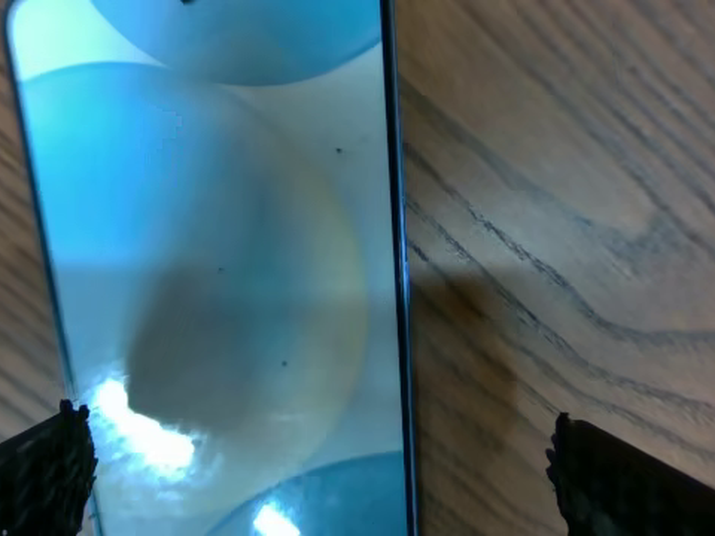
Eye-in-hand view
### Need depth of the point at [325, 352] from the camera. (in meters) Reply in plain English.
The point at [325, 352] is at a depth of 0.109 m.

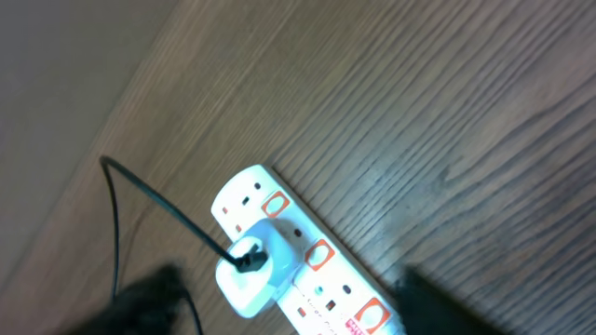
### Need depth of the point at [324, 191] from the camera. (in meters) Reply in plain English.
The point at [324, 191] is at a depth of 0.254 m.

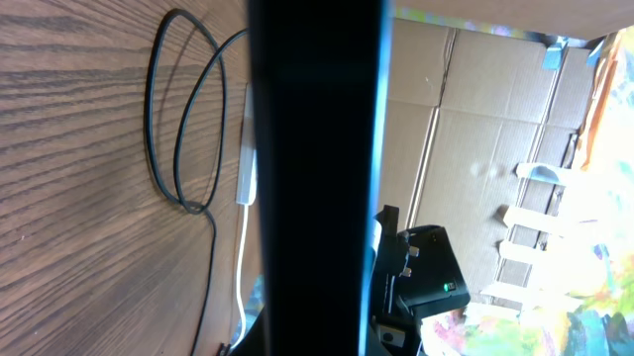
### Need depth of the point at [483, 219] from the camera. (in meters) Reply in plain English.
The point at [483, 219] is at a depth of 0.975 m.

